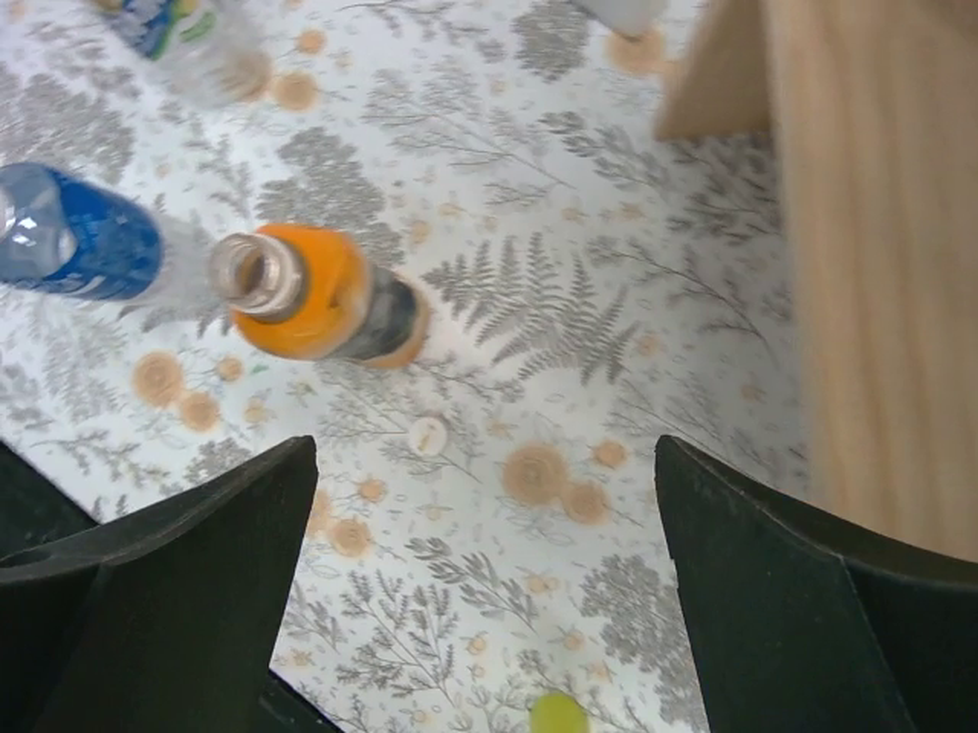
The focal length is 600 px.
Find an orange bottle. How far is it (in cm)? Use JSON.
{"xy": [300, 289], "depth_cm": 23.8}
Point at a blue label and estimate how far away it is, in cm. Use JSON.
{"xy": [116, 260], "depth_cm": 31.3}
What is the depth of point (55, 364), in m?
0.456
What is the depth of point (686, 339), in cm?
42.3
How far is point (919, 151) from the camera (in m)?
0.209
